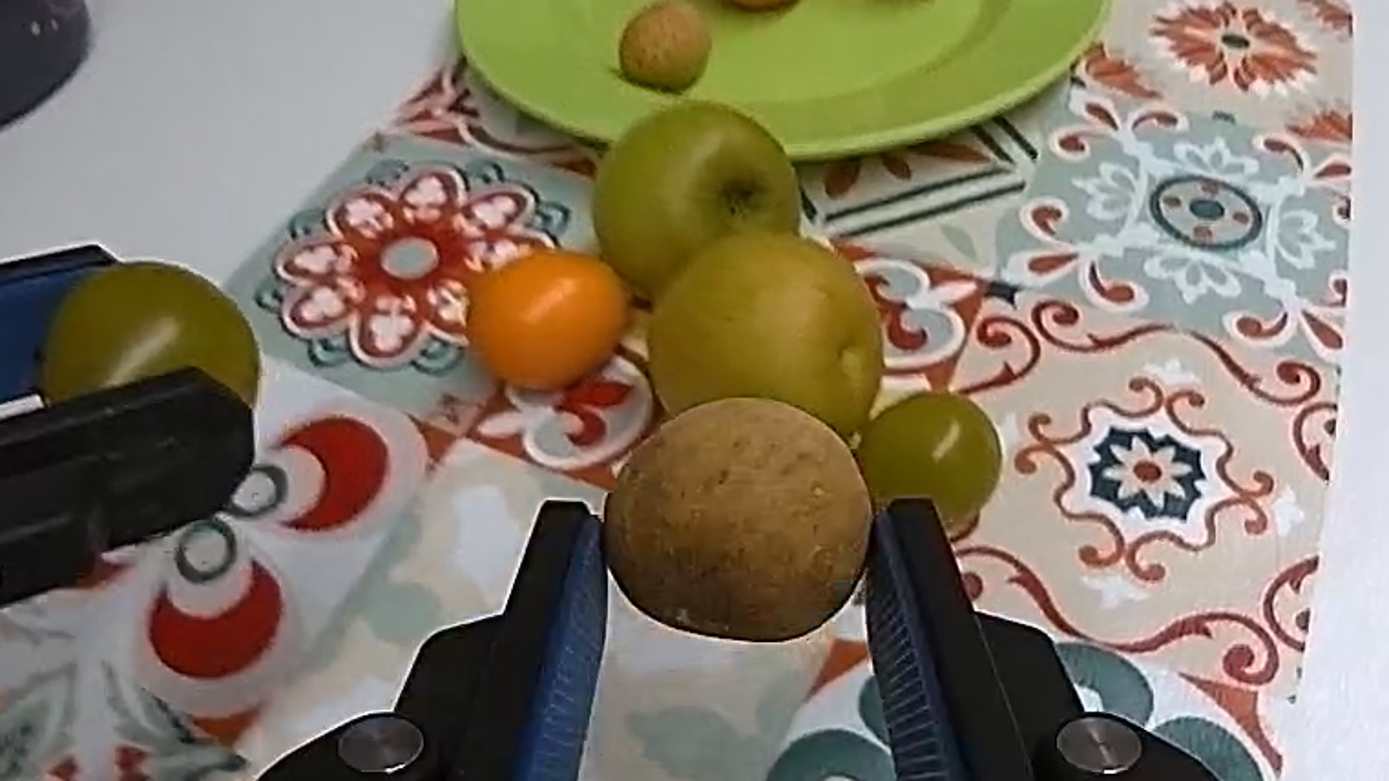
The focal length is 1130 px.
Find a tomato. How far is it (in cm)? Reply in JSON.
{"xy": [156, 336], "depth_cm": 12.0}
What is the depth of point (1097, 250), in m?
0.29
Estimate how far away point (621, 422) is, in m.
0.26
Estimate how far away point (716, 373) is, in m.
0.22
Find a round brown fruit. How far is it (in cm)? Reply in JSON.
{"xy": [740, 522], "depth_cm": 11.1}
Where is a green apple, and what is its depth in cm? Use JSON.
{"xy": [698, 194], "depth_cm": 25.6}
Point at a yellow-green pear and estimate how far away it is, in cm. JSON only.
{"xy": [771, 327], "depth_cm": 22.0}
